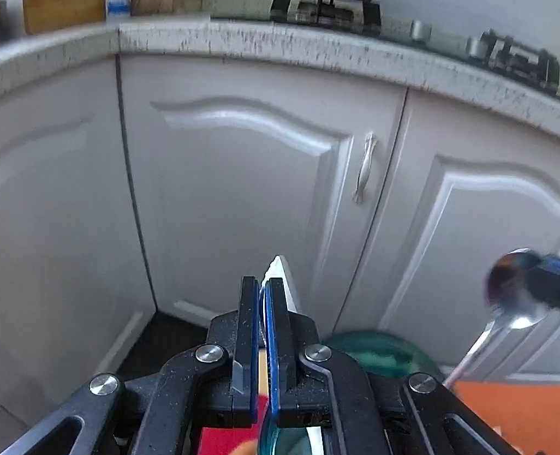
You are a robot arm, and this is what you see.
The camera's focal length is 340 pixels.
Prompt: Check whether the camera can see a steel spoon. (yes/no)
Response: Yes.

